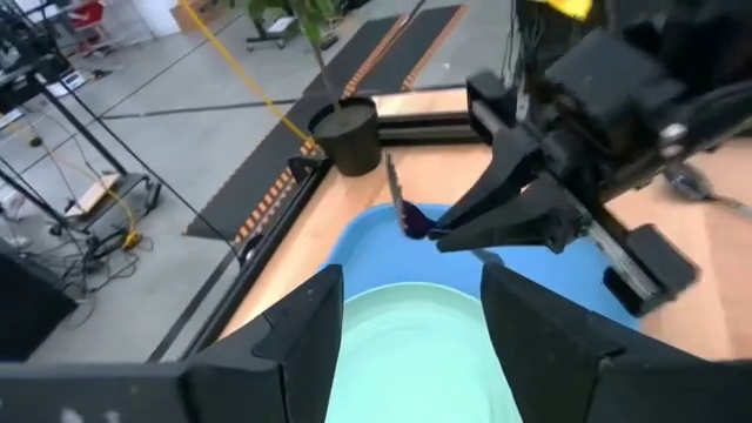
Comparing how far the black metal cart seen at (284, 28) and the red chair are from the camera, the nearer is the black metal cart.
